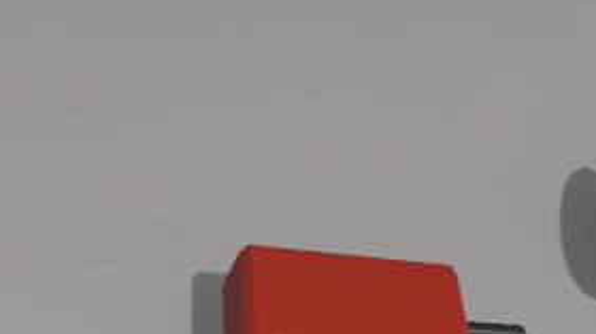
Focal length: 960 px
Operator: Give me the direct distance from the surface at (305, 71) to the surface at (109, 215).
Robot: 60 millimeters.
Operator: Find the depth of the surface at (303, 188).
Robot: 195 millimeters.
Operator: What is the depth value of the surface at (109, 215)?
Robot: 178 millimeters.
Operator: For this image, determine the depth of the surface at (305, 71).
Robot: 217 millimeters.
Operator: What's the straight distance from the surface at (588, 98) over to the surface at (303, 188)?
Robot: 92 millimeters.
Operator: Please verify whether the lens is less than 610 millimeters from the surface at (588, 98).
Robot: Yes.
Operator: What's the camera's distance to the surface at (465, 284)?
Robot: 193 millimeters.
